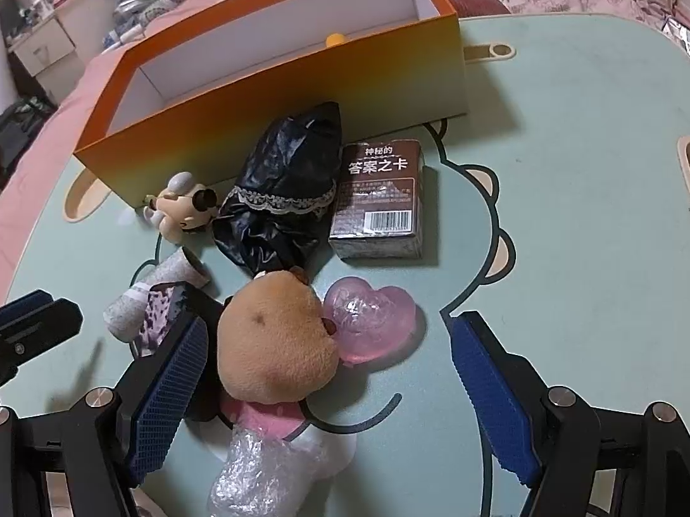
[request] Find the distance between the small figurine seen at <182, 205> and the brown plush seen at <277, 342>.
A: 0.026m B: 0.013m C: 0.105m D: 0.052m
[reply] C
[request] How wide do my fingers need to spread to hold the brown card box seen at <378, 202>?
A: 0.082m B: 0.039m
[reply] B
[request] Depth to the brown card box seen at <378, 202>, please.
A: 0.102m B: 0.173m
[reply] B
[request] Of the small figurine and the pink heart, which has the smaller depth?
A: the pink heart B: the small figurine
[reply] A
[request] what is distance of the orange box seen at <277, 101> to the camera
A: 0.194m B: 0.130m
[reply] A
